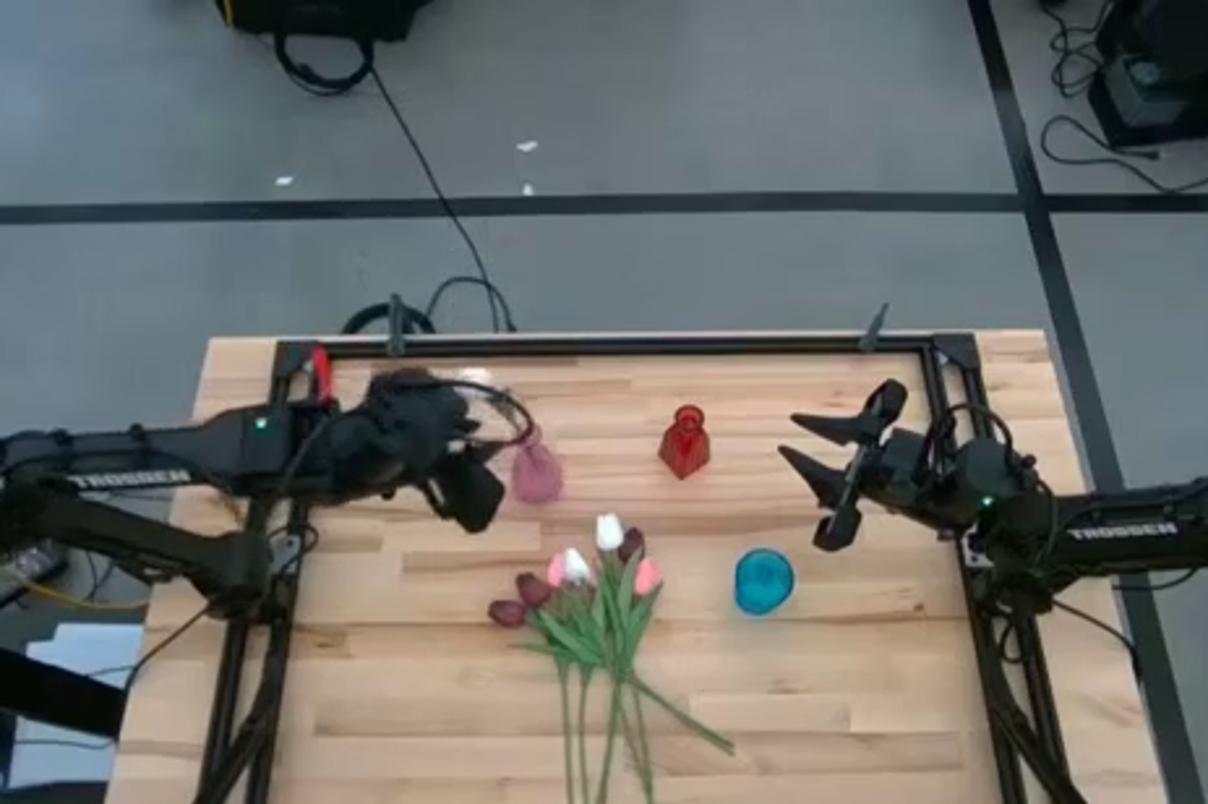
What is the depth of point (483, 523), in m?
0.789
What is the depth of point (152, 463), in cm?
66.0
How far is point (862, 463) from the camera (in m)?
0.869
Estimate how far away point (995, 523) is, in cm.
82.2
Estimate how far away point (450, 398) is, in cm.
74.6
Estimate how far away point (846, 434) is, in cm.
88.3
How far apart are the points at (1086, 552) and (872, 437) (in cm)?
25.2
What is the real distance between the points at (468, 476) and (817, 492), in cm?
36.8
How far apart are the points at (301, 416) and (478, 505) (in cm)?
17.2
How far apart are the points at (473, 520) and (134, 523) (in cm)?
34.0
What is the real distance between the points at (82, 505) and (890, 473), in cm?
76.1
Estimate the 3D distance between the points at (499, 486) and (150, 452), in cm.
28.7
